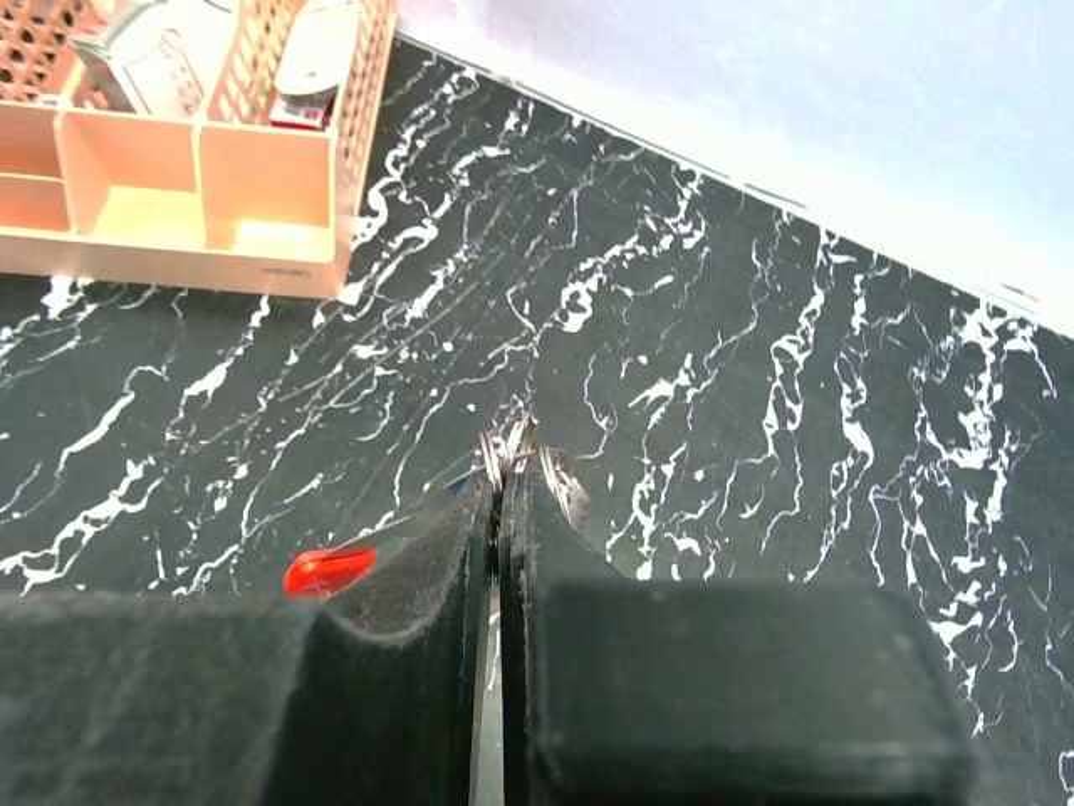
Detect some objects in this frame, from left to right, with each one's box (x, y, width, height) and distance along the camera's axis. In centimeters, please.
- peach plastic organizer basket: [0, 0, 394, 297], 43.7 cm
- white plastic object: [275, 0, 84, 99], 50.6 cm

